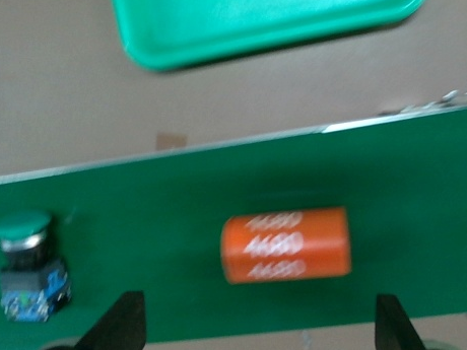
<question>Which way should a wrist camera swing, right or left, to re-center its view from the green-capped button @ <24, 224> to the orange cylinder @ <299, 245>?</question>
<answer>right</answer>
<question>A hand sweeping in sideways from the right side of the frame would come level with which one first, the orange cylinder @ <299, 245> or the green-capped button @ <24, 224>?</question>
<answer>the orange cylinder</answer>
